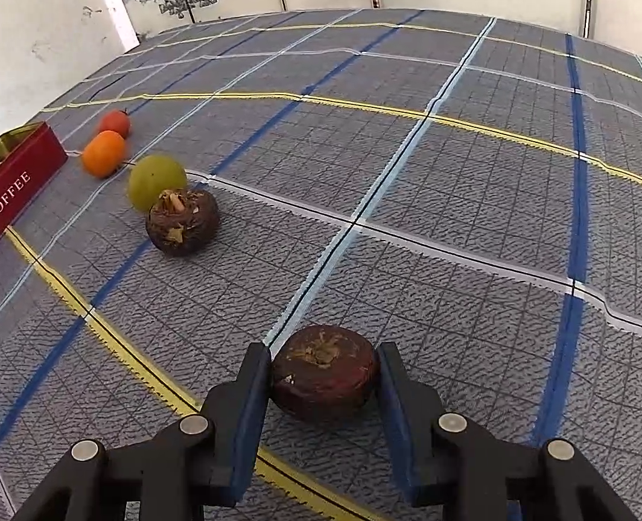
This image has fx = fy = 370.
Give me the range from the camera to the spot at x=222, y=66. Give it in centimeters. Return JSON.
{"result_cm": 38.2}
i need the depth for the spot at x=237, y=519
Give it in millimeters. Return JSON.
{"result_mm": 99}
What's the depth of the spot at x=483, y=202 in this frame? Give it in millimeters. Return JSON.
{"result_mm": 170}
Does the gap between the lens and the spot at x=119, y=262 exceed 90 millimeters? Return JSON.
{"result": true}
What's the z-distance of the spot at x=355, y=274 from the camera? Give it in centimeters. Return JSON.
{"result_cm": 15.7}
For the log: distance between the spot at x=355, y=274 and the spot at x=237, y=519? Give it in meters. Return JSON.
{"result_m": 0.107}
